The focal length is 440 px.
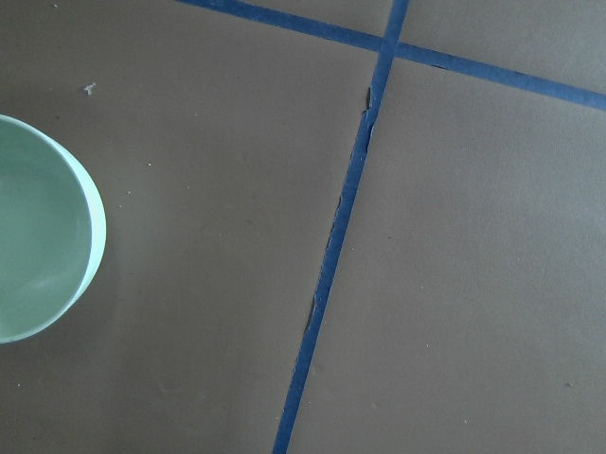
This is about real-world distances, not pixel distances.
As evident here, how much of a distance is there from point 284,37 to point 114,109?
12.6 centimetres

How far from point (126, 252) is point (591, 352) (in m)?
0.331

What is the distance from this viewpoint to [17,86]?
0.986 ft

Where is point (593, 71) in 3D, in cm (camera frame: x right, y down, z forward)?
(19.2, -10.2, 28.9)

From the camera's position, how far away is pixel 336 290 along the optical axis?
0.304 metres

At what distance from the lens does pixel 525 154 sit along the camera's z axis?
29.4cm

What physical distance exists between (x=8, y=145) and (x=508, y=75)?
32.4cm

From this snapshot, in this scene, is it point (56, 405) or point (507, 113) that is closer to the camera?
point (507, 113)

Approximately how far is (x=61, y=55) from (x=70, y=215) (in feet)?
0.361

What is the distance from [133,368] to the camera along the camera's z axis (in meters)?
0.312

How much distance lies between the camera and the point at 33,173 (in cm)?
29.0

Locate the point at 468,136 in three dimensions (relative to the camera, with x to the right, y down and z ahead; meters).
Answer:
(0.110, -0.060, 0.294)

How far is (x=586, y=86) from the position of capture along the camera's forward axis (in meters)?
0.290

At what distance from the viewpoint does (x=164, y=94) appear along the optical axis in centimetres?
29.8

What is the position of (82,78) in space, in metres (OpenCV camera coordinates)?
(-0.151, -0.100, 0.299)

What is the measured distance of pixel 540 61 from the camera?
0.949ft

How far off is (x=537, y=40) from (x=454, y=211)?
12.5 centimetres

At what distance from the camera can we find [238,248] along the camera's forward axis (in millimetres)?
304

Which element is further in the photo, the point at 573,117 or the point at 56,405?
the point at 56,405

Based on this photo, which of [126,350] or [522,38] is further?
[126,350]

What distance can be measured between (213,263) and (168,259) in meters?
0.032
